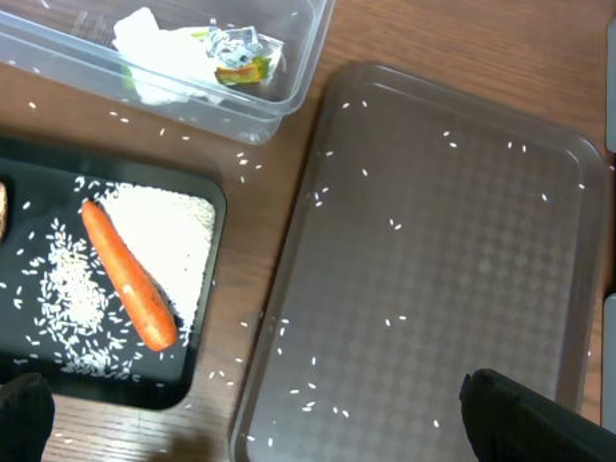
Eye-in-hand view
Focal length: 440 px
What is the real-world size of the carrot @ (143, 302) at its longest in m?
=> roughly 0.136 m
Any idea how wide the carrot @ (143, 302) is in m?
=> roughly 0.025 m
